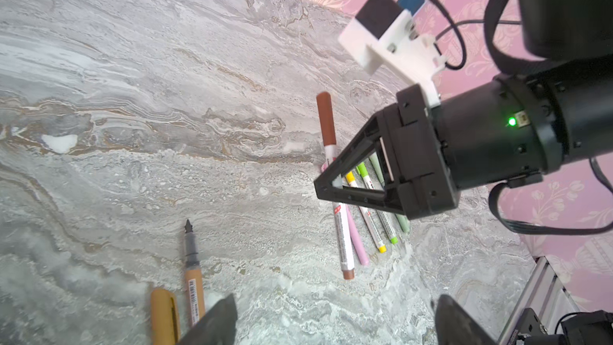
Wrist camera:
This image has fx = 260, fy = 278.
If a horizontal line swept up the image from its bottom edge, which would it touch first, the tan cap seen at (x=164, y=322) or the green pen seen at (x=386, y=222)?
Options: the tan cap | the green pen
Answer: the tan cap
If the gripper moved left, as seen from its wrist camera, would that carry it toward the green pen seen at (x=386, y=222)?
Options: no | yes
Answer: no
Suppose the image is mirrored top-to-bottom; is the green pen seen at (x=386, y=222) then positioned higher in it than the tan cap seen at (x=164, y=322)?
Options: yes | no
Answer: no
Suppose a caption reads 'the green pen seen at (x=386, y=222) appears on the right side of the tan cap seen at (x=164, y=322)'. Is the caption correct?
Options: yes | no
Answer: yes
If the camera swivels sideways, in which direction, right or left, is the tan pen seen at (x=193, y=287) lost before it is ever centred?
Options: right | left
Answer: right
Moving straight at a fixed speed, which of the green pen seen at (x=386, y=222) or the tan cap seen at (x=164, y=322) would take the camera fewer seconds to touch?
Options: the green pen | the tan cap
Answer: the tan cap
